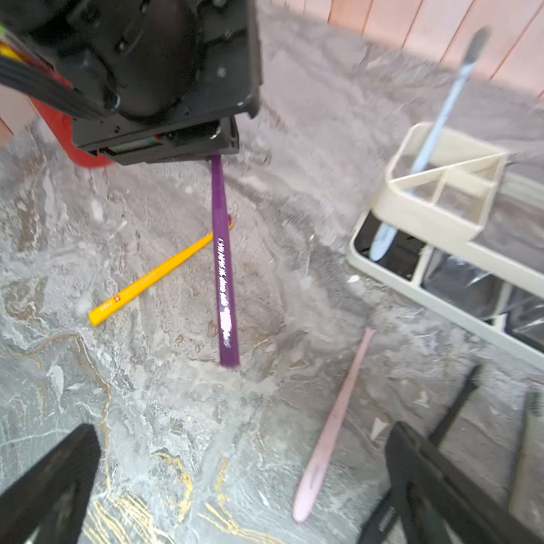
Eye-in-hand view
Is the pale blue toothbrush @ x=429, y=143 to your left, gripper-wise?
no
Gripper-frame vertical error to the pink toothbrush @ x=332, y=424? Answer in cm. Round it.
14 cm down
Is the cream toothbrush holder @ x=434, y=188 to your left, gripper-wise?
no
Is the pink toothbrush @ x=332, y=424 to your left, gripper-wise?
no
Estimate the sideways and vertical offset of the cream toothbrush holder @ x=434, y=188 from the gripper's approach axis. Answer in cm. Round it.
15 cm right, then 3 cm up
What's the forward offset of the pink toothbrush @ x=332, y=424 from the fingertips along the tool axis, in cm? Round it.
approximately 12 cm
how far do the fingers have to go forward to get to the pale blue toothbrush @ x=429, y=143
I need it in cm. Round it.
approximately 20 cm
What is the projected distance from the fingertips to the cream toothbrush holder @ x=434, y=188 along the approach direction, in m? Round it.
approximately 0.18 m
